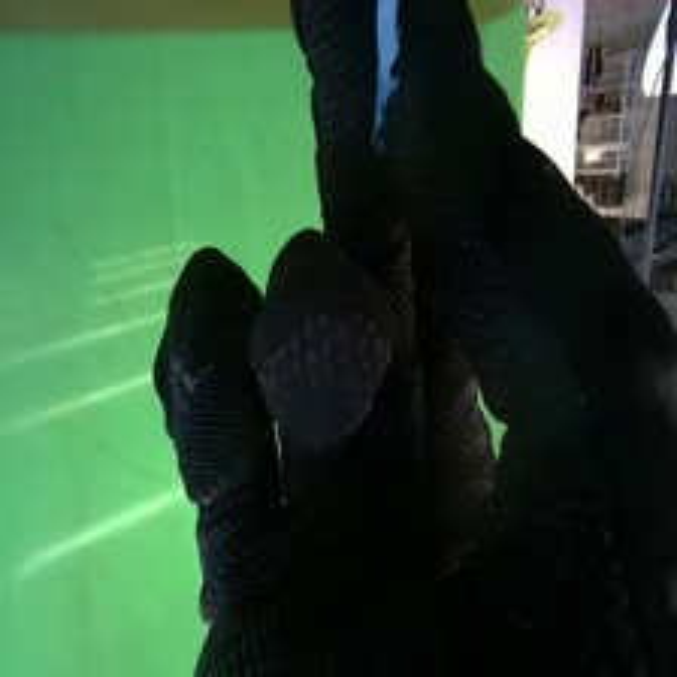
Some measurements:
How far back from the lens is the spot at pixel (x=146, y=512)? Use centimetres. 70.3 centimetres
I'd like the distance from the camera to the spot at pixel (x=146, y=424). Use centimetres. 68.0 centimetres
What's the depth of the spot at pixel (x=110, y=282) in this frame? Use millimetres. 628 millimetres
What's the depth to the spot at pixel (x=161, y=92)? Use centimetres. 61.5 centimetres
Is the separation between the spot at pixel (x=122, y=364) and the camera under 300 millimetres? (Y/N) N
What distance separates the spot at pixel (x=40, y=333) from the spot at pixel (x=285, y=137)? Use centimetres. 48.6 centimetres
